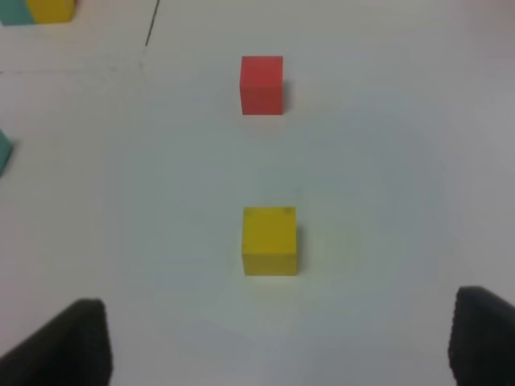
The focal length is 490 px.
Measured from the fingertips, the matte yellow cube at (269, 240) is nine inches away.
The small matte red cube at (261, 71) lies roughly fourteen inches from the fingertips.
